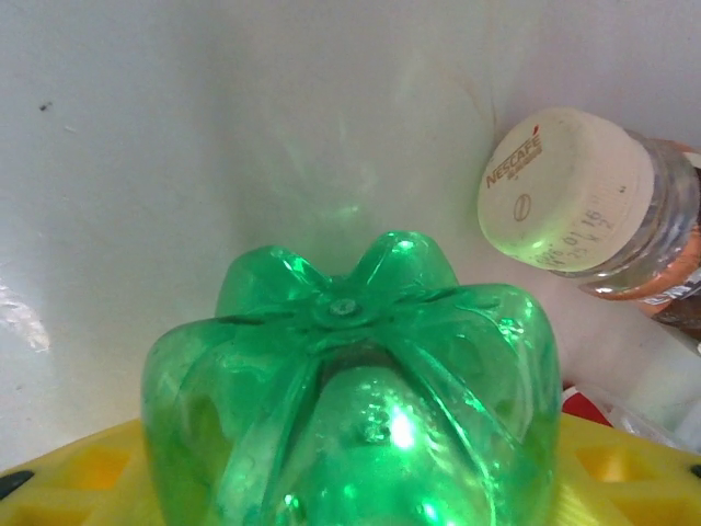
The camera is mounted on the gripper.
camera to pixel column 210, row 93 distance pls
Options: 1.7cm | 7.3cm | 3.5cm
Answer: 7.3cm
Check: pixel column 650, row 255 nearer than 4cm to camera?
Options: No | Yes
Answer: No
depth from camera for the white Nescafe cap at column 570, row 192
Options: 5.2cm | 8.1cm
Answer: 8.1cm
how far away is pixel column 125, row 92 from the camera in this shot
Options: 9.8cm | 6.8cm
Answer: 6.8cm
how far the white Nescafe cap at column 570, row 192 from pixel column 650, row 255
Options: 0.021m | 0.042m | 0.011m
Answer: 0.021m
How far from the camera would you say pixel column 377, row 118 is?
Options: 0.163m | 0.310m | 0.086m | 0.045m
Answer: 0.086m
